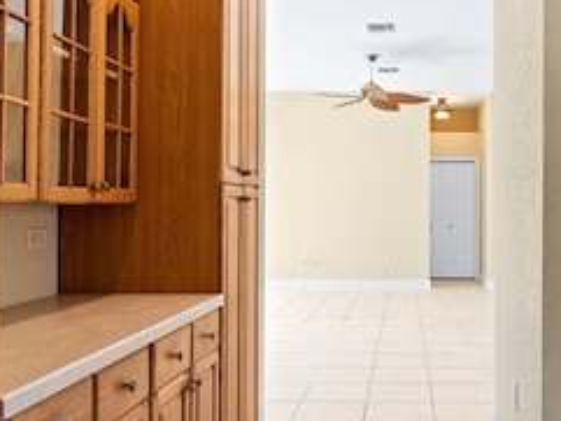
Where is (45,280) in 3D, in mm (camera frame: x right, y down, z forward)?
(-829, 251, 2836)

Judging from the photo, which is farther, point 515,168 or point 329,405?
point 329,405

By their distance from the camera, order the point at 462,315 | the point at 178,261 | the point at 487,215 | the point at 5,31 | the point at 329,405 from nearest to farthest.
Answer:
the point at 5,31 → the point at 178,261 → the point at 329,405 → the point at 462,315 → the point at 487,215

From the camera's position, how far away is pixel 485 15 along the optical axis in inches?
248

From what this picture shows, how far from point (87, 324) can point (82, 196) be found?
0.45m

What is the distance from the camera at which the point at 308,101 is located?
34.4 feet

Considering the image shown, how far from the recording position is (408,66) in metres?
8.55

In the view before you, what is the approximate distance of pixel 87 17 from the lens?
248 cm

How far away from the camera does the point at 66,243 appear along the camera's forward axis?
2940 mm

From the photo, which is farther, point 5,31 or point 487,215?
point 487,215

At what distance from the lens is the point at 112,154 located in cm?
271

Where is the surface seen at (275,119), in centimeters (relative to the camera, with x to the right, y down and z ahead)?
(-2, -130, 1054)

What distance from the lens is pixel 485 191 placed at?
37.8ft

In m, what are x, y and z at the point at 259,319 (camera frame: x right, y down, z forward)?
(-0.08, 0.52, 3.56)

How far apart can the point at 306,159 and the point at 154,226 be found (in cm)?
775

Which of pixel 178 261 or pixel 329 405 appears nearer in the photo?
pixel 178 261

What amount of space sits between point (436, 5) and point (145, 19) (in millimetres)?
3794

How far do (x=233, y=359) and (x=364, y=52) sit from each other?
5.48m

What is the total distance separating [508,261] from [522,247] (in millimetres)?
364

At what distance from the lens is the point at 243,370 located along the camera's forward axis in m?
3.24

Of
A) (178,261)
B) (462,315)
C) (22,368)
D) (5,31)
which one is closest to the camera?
(22,368)

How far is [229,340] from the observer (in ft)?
9.79

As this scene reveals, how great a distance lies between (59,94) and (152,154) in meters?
0.60
